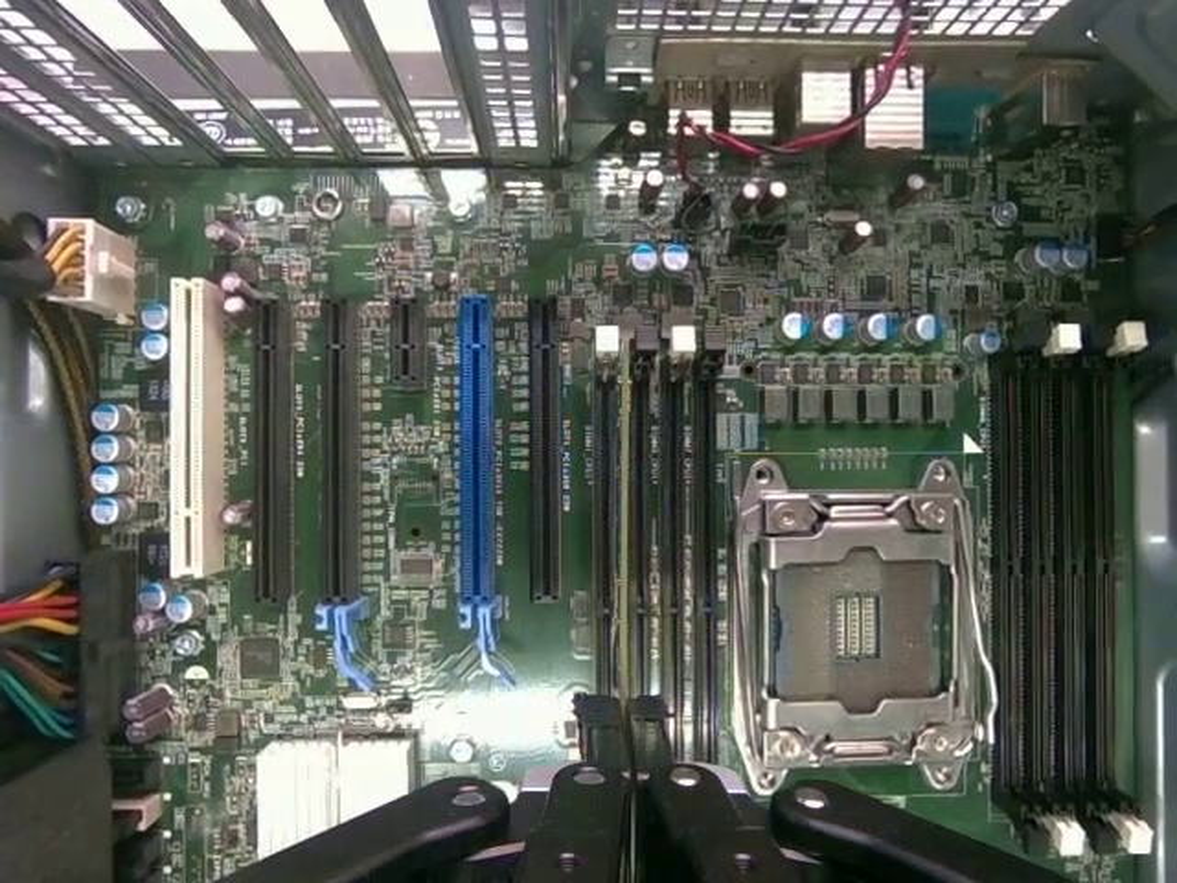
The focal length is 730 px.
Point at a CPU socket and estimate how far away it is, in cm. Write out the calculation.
Pixel: (859, 661)
Edges: (857, 492), (865, 763)
Apparent span = sqrt((865 - 857)**2 + (763 - 492)**2) = 271 px
True span ~ 8.3 cm
Distance = focal length * true span / apparent span = 730 * 8.3 / 271 = 22.4 cm
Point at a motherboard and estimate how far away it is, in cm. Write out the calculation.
Pixel: (635, 424)
Edges: (100, 506), (1130, 504)
Apparent span = sqrt((1130 - 100)**2 + (506 - 504)**2) = 1030 px
True span ~ 31.4 cm
Distance = focal length * true span / apparent span = 730 * 31.4 / 1030 = 22.3 cm
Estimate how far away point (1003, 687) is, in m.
0.221
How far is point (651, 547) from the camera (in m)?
0.221
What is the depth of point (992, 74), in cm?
20.5
